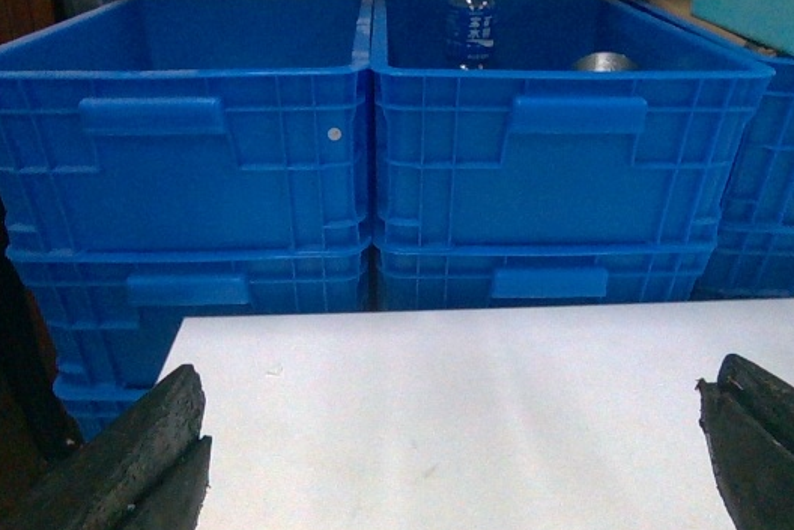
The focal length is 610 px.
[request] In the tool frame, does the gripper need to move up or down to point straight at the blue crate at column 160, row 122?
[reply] Down
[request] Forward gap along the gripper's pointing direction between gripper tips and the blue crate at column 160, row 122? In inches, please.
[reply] 13.9 inches
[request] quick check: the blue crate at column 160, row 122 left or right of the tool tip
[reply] Left
